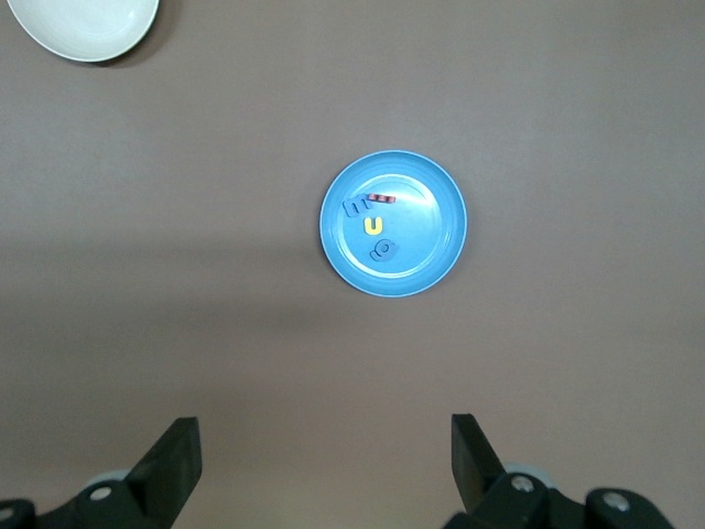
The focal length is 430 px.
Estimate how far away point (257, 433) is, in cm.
64.8
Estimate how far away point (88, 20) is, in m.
0.556
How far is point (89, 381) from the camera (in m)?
0.640
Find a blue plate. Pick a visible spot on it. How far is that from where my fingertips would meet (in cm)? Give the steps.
Where the fingertips would meet: at (326, 421), depth: about 16.4 cm
Blue plate: at (394, 245), depth: about 59.4 cm
Ahead = object depth - fingertip depth = 59.4 - 16.4 = 43.0 cm
Right of the fingertips: about 6.7 cm
Down from the fingertips: about -8.9 cm
Total distance = sqrt(ahead^2 + right^2 + down^2) = sqrt(43.0^2 + 6.7^2 + (-8.9)^2) = 44.4 cm
